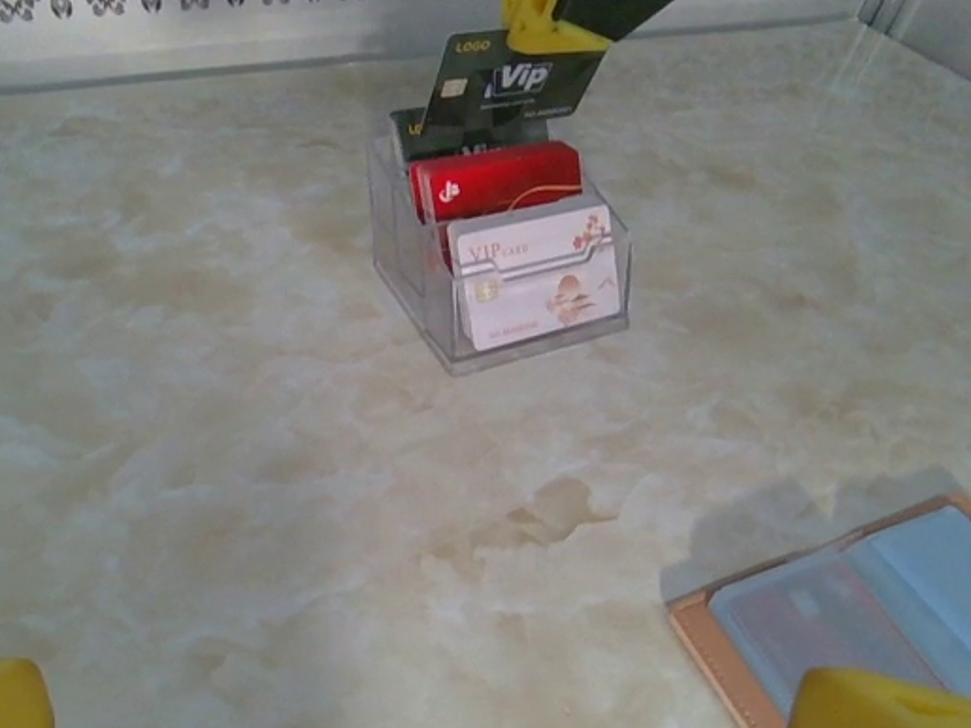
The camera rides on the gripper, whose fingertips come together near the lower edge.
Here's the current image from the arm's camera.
[request] What's the range from the camera to the dark VIP credit card at pixel <502, 82>? [cm] Round it.
[reply] 33 cm.
[request] What's the lateral misalignment of the dark VIP credit card at pixel <502, 82> relative to the jaws? [cm] Round it.
[reply] Right by 4 cm.
[request] wrist view, fingers at the dark VIP credit card at pixel <502, 82>, up or down?
[reply] Up.
